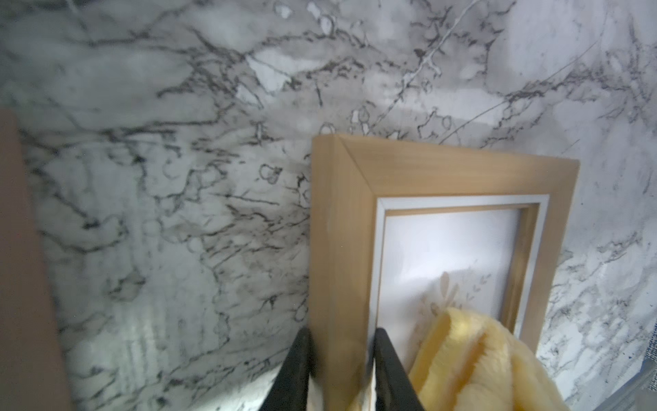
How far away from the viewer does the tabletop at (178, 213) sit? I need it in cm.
It's about 6.9 cm away.
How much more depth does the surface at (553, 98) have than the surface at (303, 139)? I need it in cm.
I'd say 5.8 cm.
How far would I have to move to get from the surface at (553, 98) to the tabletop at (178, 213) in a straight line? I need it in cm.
Approximately 20.0 cm.
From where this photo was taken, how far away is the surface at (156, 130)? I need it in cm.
Estimated at 6.3 cm.
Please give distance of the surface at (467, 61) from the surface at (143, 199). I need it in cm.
roughly 13.4 cm
